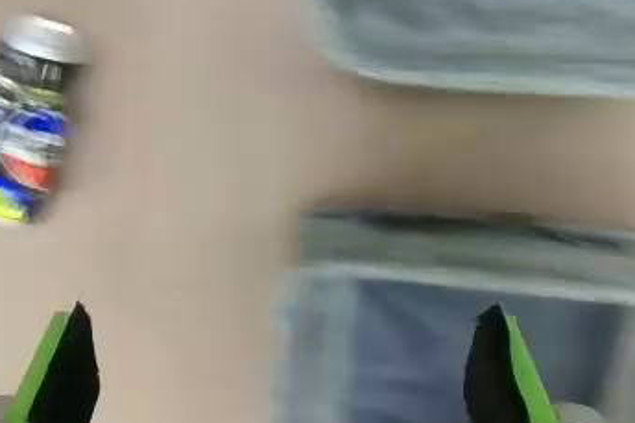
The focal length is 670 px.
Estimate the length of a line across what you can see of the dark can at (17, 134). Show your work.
True size ≈ 12.0 cm
Opposite edges: (2, 223), (38, 17)
Apparent size = √((38 − 2)² + (223 − 17)²) = 209 px
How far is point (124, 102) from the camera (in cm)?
38.1
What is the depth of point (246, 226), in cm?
38.4
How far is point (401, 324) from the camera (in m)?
0.370
